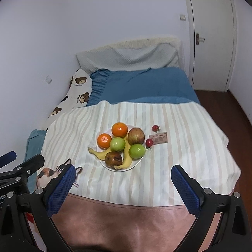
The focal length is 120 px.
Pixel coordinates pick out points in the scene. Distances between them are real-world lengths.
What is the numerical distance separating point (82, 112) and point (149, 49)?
1298 mm

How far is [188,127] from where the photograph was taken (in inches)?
16.86

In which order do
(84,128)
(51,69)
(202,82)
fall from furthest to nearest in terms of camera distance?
(202,82) → (51,69) → (84,128)

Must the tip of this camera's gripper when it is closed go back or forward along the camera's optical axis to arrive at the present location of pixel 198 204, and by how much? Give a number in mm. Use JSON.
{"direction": "back", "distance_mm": 71}

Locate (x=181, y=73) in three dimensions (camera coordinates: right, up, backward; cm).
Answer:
(70.0, 67.5, -130.5)

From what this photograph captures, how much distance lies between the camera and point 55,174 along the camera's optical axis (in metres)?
0.41

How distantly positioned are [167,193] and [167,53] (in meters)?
1.61

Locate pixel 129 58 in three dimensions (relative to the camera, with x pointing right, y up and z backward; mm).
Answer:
(54, 931, -1459)

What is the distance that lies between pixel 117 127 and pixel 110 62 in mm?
1419

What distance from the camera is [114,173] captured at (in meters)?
0.43

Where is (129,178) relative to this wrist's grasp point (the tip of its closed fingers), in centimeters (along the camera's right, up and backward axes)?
(1.4, -14.5, -27.2)

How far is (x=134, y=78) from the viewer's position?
140.0 centimetres

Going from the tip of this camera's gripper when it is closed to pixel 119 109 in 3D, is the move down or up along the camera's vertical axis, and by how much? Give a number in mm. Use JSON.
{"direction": "up", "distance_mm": 125}

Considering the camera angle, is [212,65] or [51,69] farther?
[212,65]

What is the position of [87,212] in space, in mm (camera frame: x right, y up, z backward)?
(-134, -302, -323)

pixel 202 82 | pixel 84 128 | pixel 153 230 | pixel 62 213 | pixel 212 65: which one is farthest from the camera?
pixel 202 82

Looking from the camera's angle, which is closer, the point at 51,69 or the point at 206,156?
the point at 206,156

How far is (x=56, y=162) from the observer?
45.2 centimetres

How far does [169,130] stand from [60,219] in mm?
562

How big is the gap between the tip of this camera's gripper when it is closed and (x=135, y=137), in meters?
0.31

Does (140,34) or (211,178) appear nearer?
(211,178)

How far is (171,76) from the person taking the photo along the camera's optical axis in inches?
50.67

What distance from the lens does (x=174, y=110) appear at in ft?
1.76

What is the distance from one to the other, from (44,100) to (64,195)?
1.27m

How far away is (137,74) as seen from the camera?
1.46m

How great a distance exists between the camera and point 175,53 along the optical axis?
4.241 feet

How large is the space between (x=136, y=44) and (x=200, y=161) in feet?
5.11
